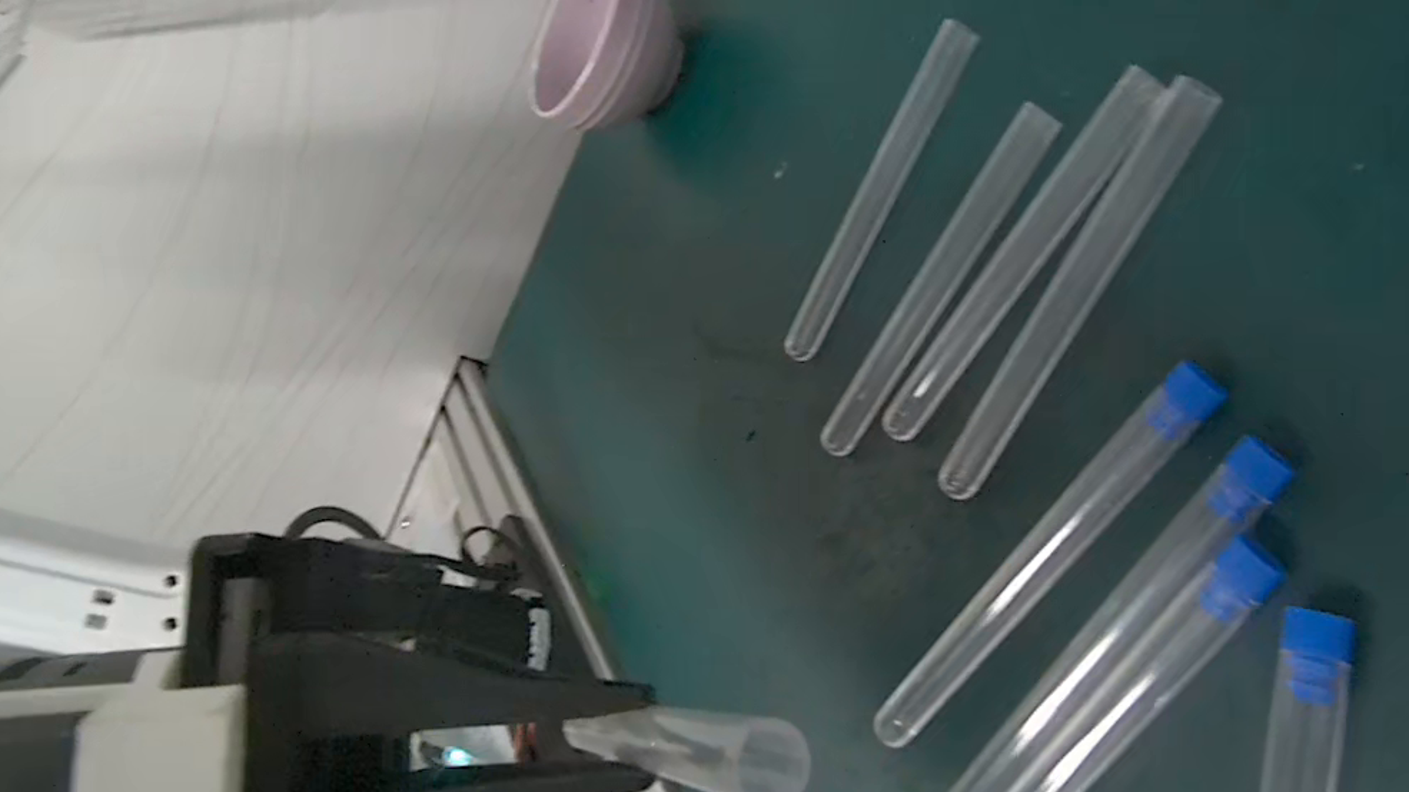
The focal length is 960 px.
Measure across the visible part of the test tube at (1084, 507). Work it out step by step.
Physical span ≈ 16.0 cm
Endpoints: (877, 733), (1207, 375)
Span in pixels = √((1207 − 877)² + (733 − 375)²) = 487 px
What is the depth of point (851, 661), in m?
0.366
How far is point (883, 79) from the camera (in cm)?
44.7
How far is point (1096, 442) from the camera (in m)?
0.309
